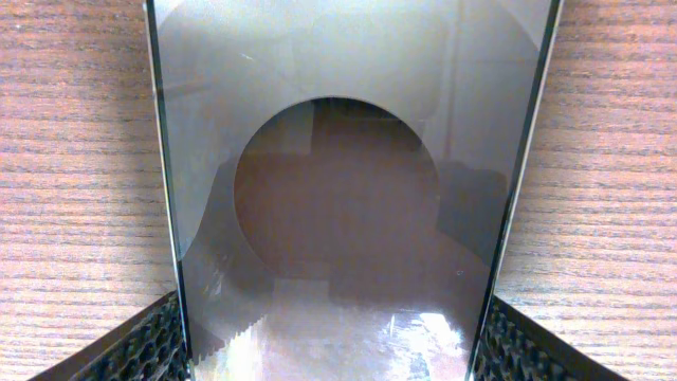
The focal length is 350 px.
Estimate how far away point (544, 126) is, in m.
0.08
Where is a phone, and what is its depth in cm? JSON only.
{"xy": [349, 106], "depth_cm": 7.2}
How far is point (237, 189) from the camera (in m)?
0.08
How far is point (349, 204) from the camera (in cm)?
8.0
